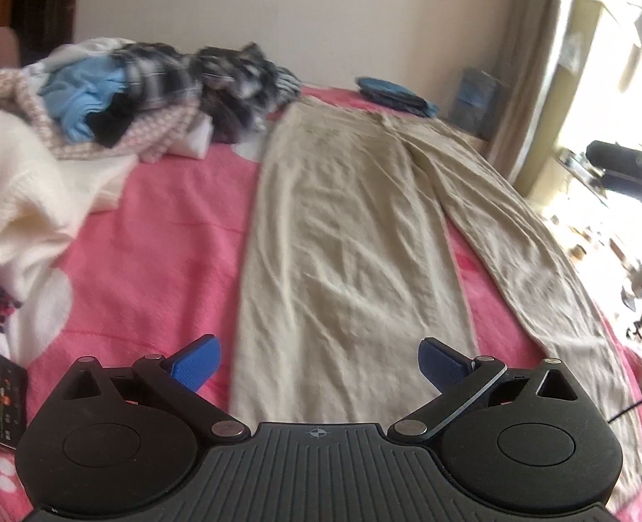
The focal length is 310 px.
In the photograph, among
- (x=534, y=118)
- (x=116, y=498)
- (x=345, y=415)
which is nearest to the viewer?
(x=116, y=498)

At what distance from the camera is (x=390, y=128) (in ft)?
1.866

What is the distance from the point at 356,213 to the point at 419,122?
19.11 inches

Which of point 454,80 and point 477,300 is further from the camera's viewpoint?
point 454,80

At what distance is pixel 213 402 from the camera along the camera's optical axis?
6.46 inches

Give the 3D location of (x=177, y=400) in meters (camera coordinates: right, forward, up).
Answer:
(-0.037, 0.068, -0.036)

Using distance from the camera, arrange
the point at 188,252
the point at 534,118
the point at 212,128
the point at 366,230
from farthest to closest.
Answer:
the point at 534,118 > the point at 212,128 > the point at 366,230 > the point at 188,252

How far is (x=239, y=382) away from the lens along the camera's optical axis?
0.580 feet

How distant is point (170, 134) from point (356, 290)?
295 millimetres

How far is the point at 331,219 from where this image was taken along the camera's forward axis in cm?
32.0

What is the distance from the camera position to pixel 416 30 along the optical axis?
50.89 inches

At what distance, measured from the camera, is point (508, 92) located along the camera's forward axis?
1.293 m

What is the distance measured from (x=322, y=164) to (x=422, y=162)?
16.7 cm

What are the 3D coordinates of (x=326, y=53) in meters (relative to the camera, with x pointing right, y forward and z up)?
(0.033, 1.359, 1.080)

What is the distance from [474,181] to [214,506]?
55.0 cm

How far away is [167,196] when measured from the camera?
292mm

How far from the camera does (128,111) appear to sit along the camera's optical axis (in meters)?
0.255

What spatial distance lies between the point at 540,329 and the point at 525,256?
5.18 inches

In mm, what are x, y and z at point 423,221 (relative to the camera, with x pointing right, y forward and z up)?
(121, 352, 47)

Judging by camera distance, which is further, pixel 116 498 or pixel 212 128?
pixel 212 128

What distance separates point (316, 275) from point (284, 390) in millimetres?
105

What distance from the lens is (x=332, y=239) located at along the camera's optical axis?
0.963 ft

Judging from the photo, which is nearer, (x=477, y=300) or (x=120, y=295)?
(x=120, y=295)
